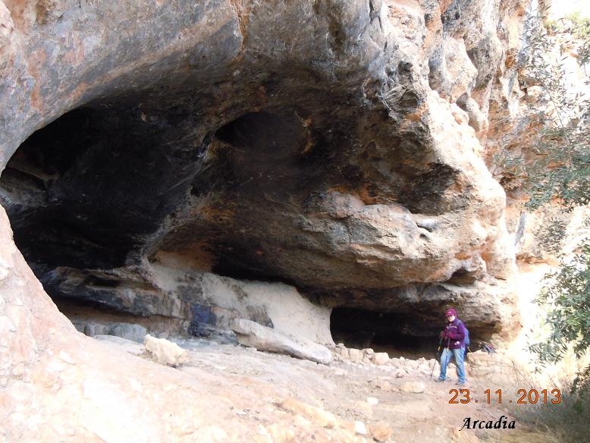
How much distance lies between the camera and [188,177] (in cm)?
512

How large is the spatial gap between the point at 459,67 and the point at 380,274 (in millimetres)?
3492

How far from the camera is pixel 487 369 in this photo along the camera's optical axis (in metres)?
6.56

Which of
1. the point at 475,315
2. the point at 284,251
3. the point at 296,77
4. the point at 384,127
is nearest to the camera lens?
the point at 296,77

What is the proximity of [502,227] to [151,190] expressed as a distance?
5.63m

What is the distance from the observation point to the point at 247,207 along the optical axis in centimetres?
627

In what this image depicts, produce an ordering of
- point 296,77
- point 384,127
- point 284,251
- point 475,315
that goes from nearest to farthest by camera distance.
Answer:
point 296,77 < point 384,127 < point 284,251 < point 475,315

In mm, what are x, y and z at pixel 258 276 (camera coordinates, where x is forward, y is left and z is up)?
(7629, 584, -873)

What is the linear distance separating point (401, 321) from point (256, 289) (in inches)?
131

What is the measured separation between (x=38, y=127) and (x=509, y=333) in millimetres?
8396

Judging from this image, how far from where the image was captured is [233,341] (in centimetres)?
611

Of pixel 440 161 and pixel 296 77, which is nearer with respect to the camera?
pixel 296 77

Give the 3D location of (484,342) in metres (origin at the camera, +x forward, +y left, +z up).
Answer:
(8.84, -3.50, -2.23)

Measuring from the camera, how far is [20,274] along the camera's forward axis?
2.12m

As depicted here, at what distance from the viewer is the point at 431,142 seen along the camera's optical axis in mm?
5719

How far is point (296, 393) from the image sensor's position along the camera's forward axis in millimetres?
3537

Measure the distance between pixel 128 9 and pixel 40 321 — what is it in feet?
6.08

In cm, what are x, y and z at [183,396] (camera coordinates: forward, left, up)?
(220, 51, -80)

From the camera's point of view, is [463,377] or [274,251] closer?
[463,377]

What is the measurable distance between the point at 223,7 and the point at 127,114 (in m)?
1.35

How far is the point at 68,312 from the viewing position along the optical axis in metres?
6.03

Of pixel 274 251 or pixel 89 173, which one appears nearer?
pixel 89 173

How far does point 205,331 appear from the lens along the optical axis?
6.38m
